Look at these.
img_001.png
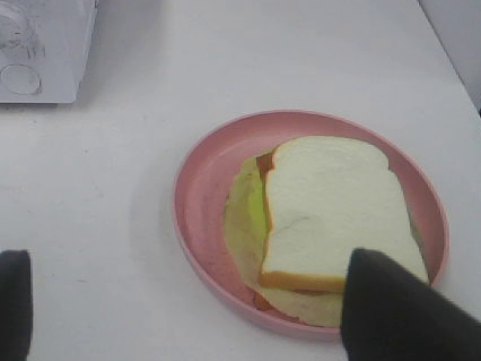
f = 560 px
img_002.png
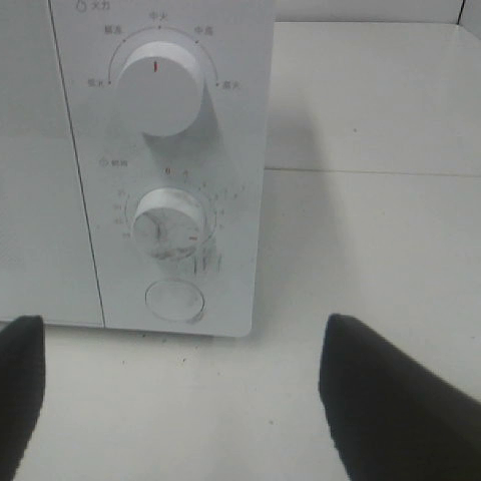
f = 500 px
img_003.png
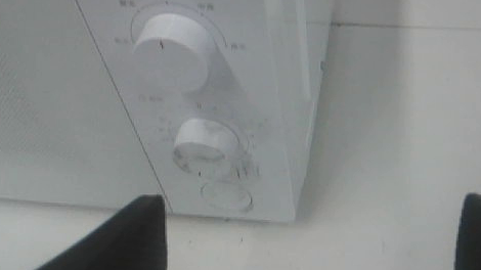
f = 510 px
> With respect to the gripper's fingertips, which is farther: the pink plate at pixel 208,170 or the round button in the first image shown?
the round button
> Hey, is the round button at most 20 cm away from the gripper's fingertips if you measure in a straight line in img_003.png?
yes
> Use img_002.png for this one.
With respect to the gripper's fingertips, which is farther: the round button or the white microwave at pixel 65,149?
the round button
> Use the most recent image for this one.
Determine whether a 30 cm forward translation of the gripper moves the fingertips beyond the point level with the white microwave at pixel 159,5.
yes
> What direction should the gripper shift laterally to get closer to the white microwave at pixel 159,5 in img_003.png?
left
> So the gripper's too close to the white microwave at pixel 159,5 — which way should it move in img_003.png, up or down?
down
